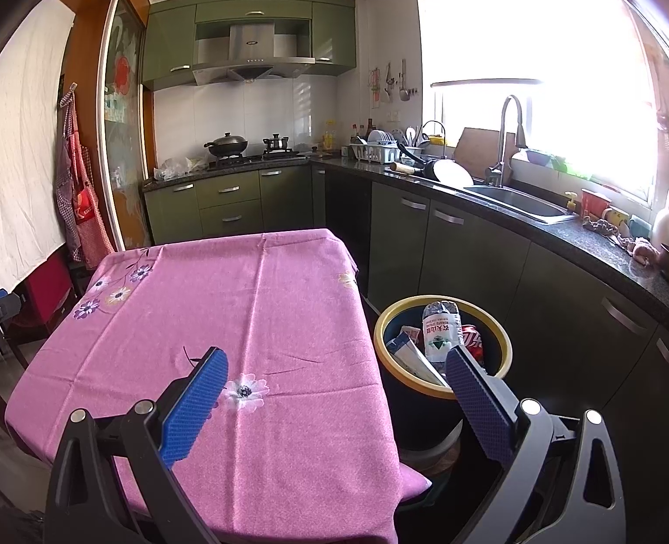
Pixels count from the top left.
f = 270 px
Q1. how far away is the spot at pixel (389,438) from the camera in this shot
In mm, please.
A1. Roughly 212mm.

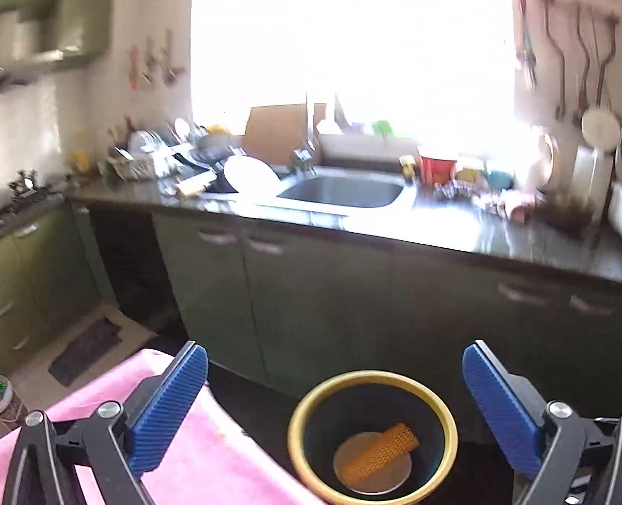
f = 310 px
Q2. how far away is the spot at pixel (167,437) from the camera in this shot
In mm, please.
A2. Roughly 76mm.

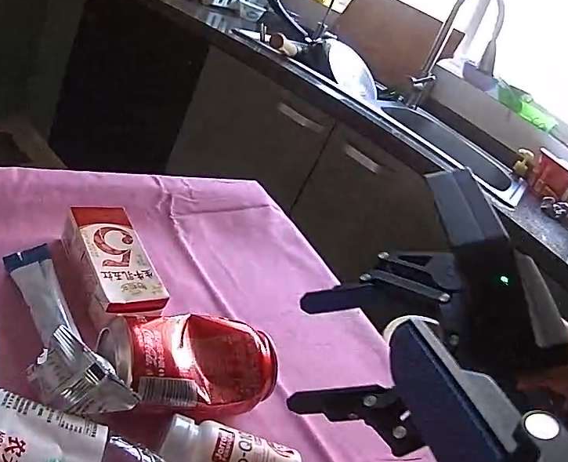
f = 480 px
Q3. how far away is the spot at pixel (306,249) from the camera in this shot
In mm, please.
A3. Roughly 572mm.

